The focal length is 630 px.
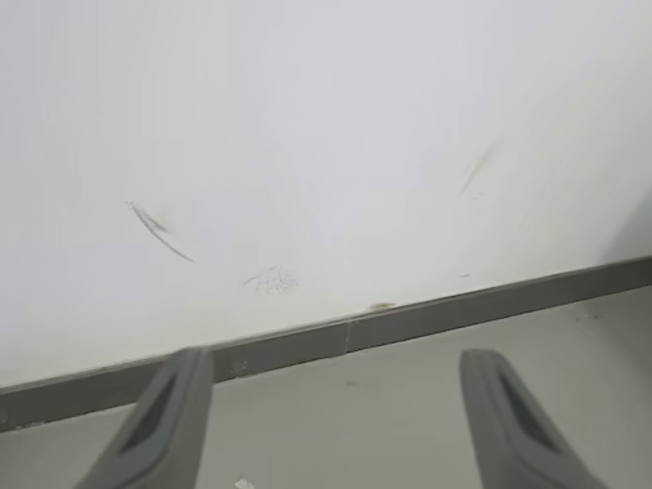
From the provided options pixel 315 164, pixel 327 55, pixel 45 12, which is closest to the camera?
pixel 45 12

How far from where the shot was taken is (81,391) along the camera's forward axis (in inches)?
20.51

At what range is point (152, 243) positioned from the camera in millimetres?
460

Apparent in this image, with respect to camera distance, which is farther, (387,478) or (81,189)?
(387,478)

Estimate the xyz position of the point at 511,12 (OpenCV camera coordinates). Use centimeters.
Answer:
(12.6, -15.6, 43.3)

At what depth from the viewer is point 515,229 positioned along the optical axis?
0.579 m

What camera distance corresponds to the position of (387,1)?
1.321ft

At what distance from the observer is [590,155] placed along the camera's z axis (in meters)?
0.546

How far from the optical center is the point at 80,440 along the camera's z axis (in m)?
0.515

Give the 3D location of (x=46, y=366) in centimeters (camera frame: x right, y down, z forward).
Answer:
(-21.6, 9.6, 49.6)

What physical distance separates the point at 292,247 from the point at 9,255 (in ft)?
0.654

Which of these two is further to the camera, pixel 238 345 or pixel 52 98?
pixel 238 345

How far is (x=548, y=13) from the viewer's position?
0.443 metres

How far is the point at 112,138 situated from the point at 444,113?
0.760 feet

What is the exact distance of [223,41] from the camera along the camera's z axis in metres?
0.386

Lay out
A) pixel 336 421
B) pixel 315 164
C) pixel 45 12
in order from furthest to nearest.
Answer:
pixel 336 421
pixel 315 164
pixel 45 12

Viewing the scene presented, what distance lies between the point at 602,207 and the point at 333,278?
0.886 feet

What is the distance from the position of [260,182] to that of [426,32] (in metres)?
0.151

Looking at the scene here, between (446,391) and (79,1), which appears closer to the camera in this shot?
(79,1)

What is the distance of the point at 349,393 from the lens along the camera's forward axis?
56.8cm

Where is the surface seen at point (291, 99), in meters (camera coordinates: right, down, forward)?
(-0.022, -0.094, 0.424)

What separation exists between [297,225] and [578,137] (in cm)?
24.6

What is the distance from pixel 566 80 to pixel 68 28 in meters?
0.349
